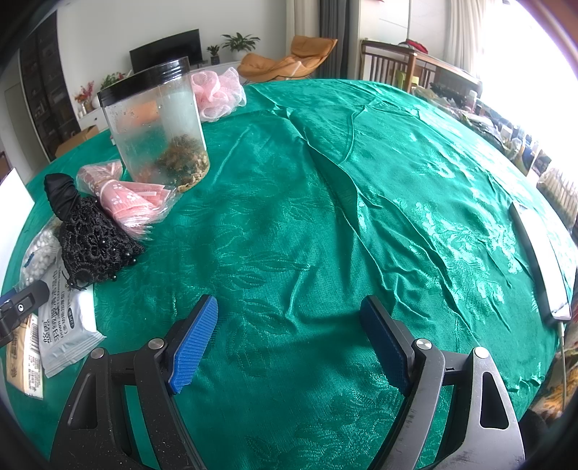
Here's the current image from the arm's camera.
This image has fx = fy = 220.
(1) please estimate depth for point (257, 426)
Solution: 81 mm
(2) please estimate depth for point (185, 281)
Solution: 134 mm
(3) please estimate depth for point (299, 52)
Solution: 1780 mm
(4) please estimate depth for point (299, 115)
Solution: 296 mm
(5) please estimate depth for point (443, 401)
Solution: 78 mm
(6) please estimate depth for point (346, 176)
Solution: 186 mm
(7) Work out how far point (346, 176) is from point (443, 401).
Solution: 190 mm
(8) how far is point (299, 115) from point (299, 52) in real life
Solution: 2429 mm
